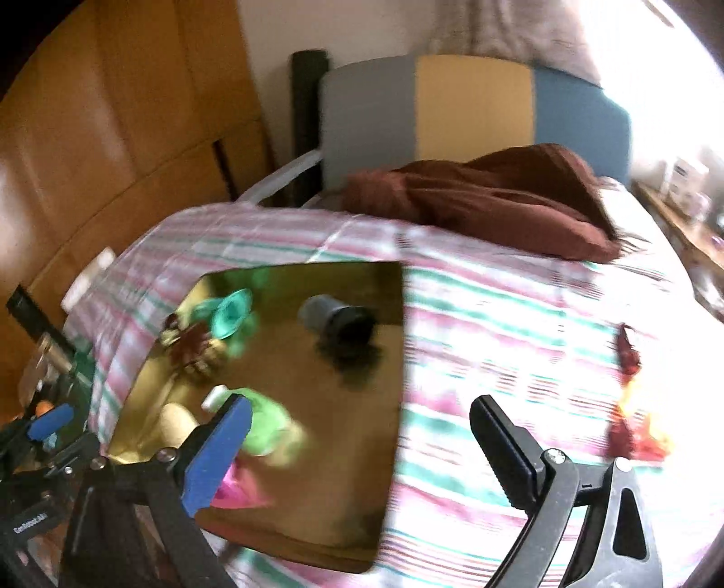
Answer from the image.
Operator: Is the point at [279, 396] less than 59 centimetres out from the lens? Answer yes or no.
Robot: yes
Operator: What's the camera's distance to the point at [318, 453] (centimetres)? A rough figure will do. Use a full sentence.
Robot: In this image, the depth of the point at [318, 453] is roughly 21 centimetres.
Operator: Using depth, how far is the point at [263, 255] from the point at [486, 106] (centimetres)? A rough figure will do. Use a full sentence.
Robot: The distance from the point at [263, 255] to the point at [486, 106] is 78 centimetres.
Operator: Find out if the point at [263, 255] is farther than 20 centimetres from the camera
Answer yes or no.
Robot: yes
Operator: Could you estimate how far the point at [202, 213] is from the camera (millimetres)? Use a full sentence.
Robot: The distance from the camera to the point at [202, 213] is 661 millimetres.
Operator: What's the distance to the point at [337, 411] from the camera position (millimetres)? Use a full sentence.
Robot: The camera is separated from the point at [337, 411] by 239 millimetres.
